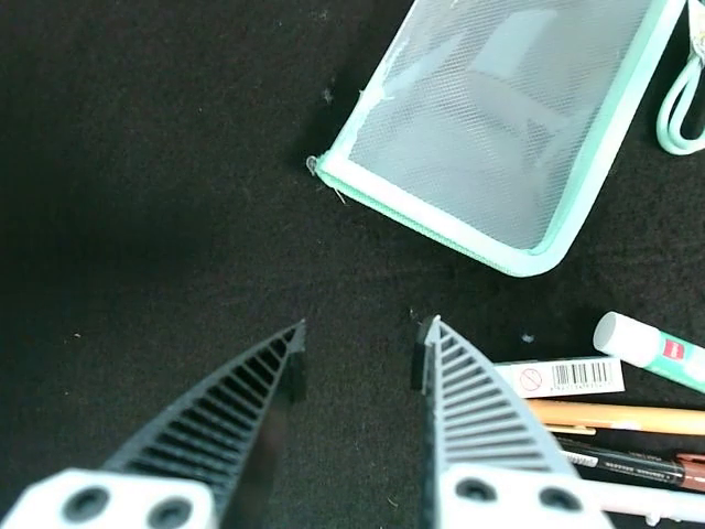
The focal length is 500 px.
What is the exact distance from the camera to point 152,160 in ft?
0.797

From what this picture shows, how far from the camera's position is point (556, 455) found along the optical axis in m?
0.086

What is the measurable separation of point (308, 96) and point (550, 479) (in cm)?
20.7

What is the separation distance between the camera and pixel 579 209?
22.9cm

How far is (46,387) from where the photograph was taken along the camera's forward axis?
23.7cm

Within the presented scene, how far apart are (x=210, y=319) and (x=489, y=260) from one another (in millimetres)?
132

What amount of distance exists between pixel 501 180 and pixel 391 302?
0.079 m

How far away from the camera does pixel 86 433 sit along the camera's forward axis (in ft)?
0.773

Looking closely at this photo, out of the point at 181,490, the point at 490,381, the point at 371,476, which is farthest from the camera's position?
the point at 371,476

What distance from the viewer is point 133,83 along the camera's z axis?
0.804 feet

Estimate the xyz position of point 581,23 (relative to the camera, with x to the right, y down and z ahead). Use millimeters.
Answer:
(117, -115, 246)

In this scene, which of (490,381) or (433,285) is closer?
(490,381)

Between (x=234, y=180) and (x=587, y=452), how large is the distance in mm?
205

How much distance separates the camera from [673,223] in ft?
0.786

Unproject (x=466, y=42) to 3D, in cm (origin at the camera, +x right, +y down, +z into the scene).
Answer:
(6.1, -10.5, 24.5)

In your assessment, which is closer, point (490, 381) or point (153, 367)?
point (490, 381)

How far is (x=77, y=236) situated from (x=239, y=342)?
3.66 inches

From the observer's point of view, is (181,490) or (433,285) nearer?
(181,490)

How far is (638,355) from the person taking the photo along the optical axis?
0.221 m

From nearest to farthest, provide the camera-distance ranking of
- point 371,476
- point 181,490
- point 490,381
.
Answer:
point 181,490 < point 490,381 < point 371,476

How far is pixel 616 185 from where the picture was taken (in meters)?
0.241

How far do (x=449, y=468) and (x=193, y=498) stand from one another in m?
0.040

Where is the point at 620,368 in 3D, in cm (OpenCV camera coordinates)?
(12.6, 5.0, 22.6)
